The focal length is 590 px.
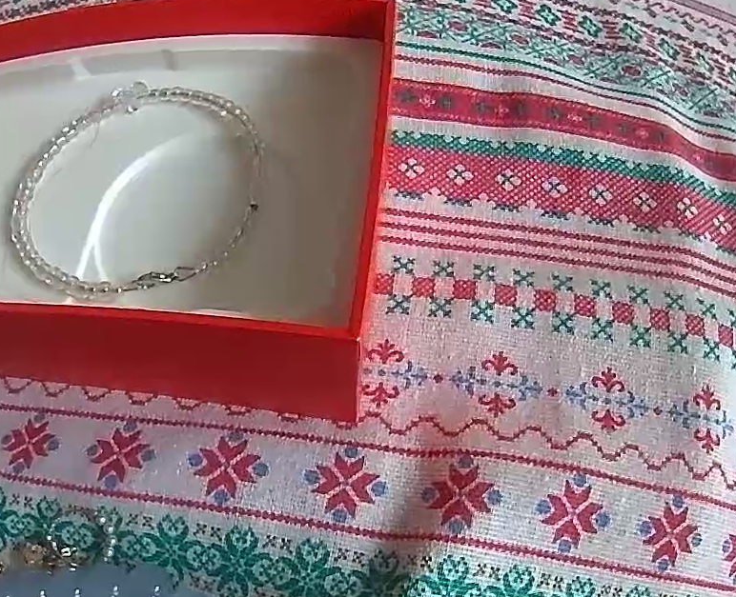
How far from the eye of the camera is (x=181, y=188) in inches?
5.17

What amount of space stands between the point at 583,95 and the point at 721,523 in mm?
137

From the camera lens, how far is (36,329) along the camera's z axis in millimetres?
103

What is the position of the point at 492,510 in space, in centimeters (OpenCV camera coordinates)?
(3.0, 4.7, 12.7)

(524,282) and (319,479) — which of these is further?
(524,282)

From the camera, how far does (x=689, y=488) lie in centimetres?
13.0

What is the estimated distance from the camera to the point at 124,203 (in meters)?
0.13

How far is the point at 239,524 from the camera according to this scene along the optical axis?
127 mm

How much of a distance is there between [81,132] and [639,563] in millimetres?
177

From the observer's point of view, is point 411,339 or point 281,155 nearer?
point 281,155

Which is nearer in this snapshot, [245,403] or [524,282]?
[245,403]

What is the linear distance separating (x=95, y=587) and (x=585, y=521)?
0.12m

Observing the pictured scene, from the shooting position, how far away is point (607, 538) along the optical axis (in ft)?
0.41

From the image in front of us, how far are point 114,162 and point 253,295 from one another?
0.181 ft

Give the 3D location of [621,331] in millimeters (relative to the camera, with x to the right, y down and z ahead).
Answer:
(69, 5, 150)

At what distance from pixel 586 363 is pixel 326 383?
74 millimetres

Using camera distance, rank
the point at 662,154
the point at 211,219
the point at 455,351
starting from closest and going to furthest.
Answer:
the point at 211,219 < the point at 455,351 < the point at 662,154

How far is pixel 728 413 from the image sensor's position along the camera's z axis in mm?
140

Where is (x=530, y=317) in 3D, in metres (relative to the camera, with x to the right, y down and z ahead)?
(0.043, 0.003, 0.154)

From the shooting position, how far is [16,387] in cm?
14.3

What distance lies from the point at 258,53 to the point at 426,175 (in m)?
0.06

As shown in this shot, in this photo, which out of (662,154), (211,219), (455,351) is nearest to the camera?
(211,219)

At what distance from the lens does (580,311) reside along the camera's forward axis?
0.502 ft
